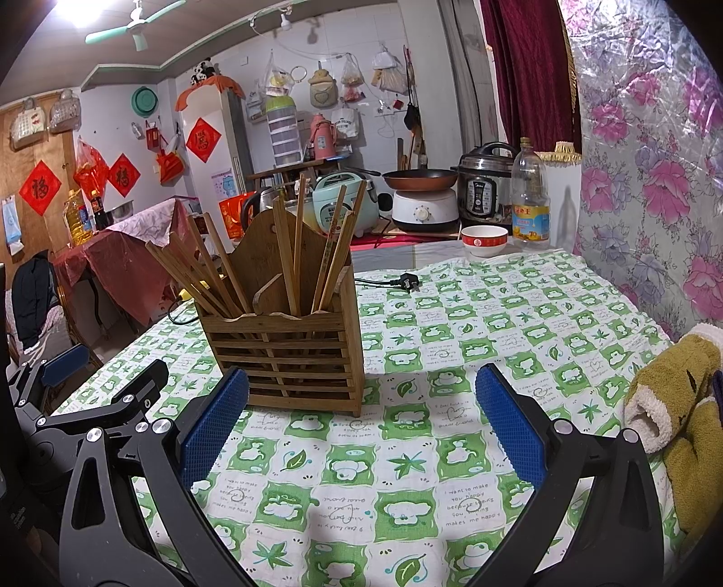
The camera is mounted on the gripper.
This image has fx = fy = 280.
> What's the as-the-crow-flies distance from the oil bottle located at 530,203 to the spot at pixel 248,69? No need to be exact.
2.72 meters.
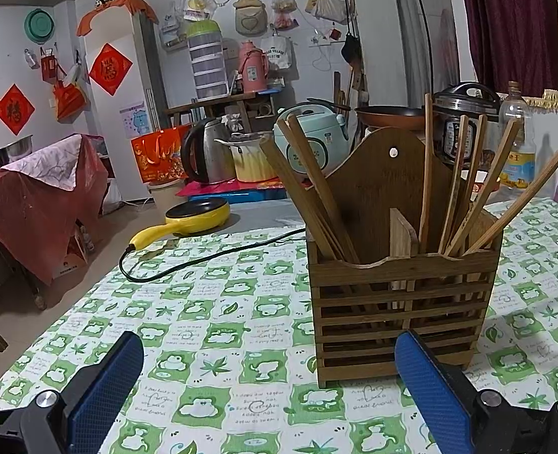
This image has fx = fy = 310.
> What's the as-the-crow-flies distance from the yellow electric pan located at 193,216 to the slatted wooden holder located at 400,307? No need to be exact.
0.52 meters.
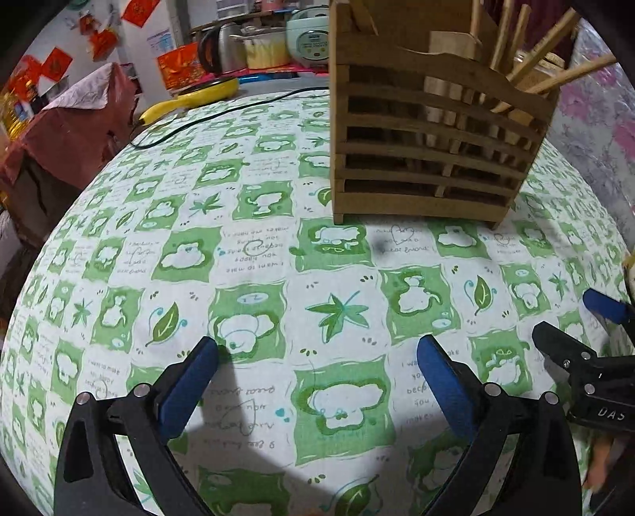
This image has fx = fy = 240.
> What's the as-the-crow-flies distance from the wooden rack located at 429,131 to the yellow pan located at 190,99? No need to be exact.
0.52 meters.
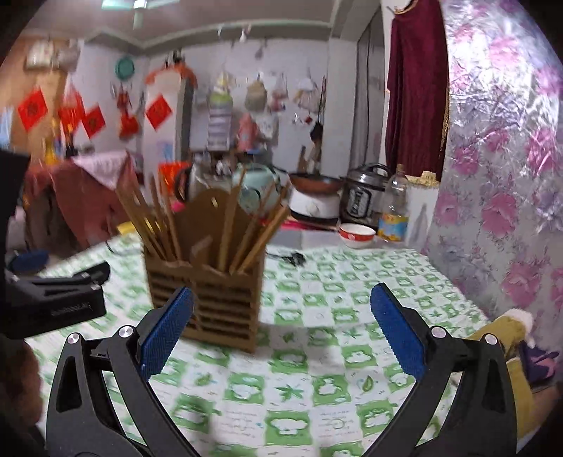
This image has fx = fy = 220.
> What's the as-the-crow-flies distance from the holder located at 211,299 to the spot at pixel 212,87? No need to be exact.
2.71 meters.
